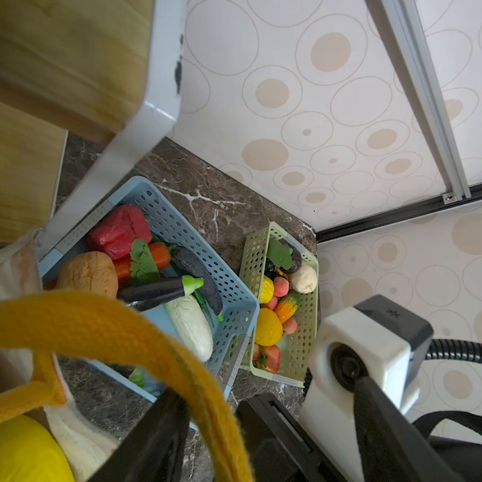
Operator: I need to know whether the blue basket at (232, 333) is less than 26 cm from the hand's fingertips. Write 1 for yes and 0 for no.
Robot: 0
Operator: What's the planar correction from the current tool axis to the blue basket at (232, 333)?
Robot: left: 6.3 cm, down: 26.7 cm
